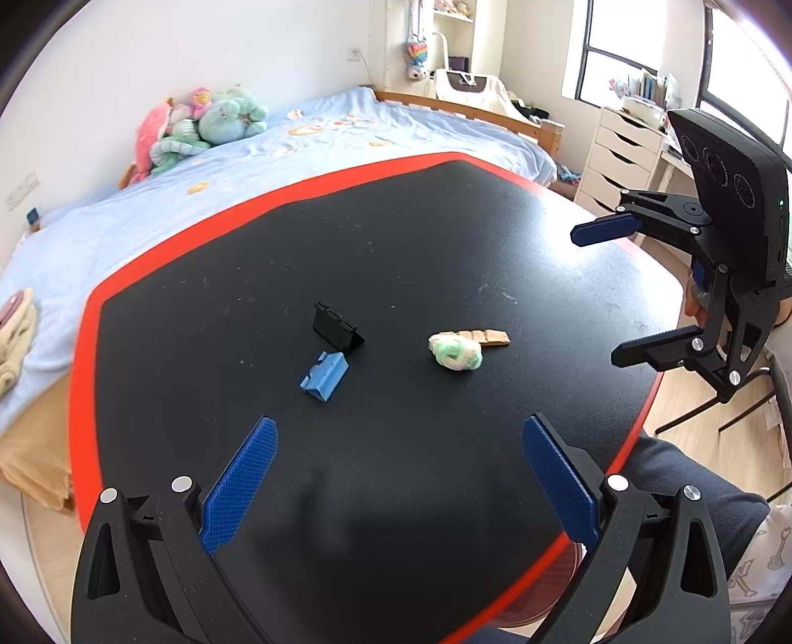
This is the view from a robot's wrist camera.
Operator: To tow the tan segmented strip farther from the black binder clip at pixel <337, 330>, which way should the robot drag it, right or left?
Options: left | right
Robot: right
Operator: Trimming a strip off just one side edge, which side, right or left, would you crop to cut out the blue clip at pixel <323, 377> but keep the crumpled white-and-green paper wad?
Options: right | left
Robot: left
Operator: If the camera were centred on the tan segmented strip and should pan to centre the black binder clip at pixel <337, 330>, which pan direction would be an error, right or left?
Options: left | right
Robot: right
